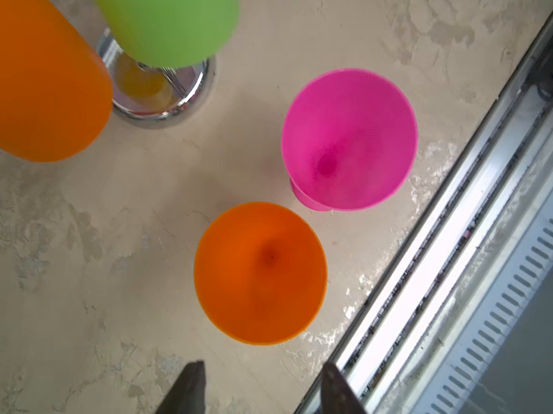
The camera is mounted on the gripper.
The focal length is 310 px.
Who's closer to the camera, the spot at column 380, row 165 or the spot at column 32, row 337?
The spot at column 380, row 165 is closest.
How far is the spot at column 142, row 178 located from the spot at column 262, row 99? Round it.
That's roughly 17 centimetres.
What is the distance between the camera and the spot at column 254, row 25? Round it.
Maybe 37 centimetres.
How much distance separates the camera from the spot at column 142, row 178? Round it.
It's roughly 37 centimetres from the lens.
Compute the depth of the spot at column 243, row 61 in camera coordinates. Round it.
Roughly 37 centimetres from the viewpoint.
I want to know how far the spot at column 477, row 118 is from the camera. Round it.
I'd estimate 35 centimetres.
